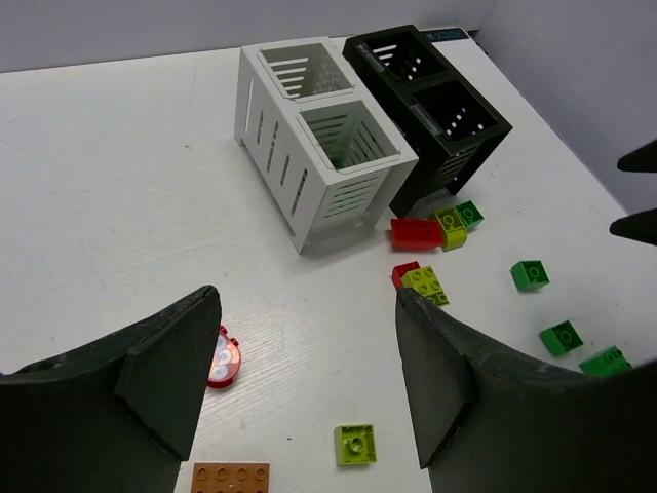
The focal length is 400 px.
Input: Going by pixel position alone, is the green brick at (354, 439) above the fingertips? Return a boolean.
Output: False.
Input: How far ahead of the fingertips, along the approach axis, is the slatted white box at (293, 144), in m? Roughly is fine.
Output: It's 0.24m.
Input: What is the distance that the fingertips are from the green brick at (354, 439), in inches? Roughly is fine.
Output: About 11in from the green brick at (354, 439).
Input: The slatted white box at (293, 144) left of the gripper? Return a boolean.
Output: true
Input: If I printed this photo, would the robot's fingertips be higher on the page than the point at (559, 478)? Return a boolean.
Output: True.
